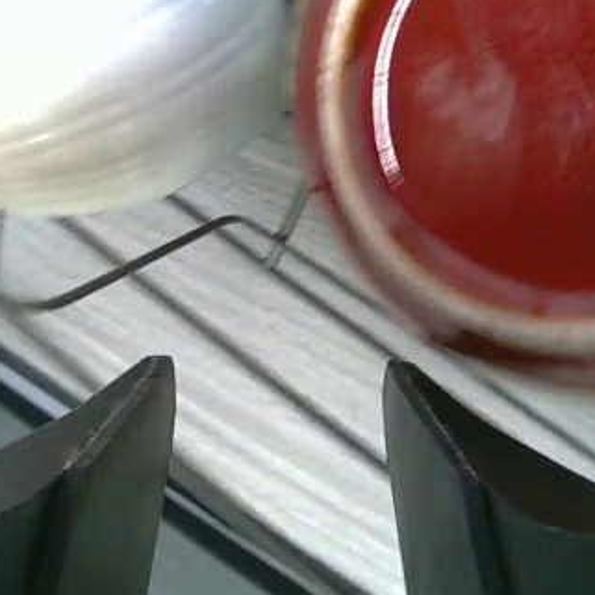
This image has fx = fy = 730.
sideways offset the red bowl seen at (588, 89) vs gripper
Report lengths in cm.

right 3.6

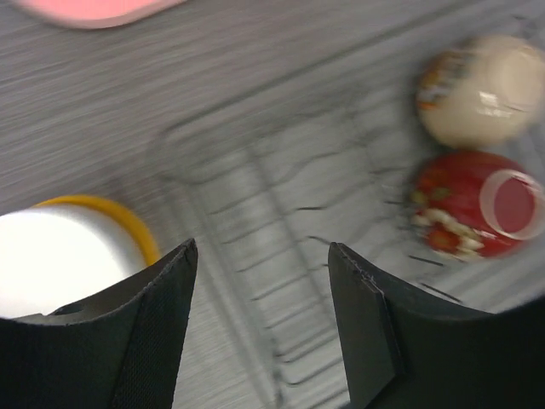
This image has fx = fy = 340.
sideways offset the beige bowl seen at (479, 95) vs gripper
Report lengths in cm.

right 19.0

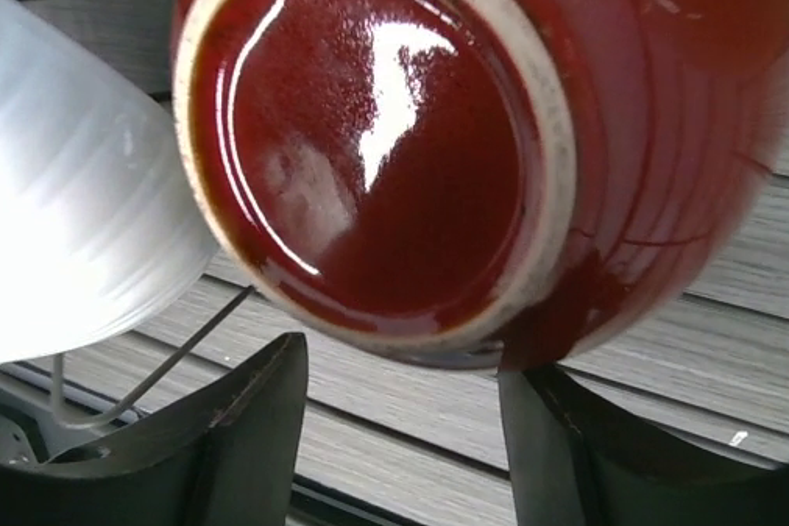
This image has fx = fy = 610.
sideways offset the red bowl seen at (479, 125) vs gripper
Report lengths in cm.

right 1.1

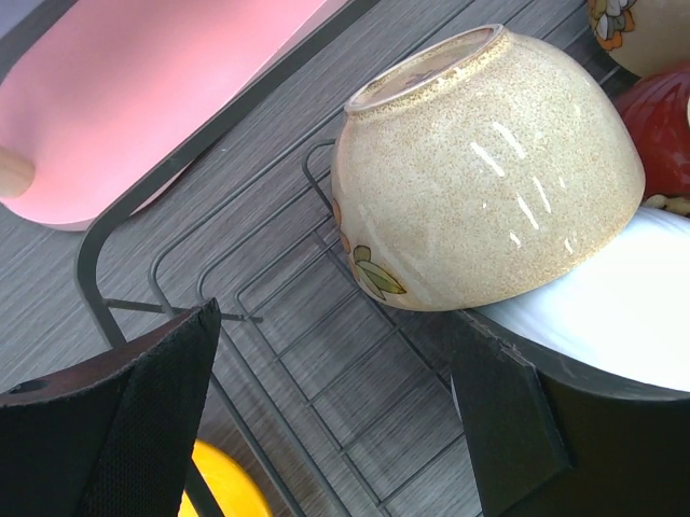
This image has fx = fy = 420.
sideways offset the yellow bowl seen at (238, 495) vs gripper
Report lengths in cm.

left 4.5

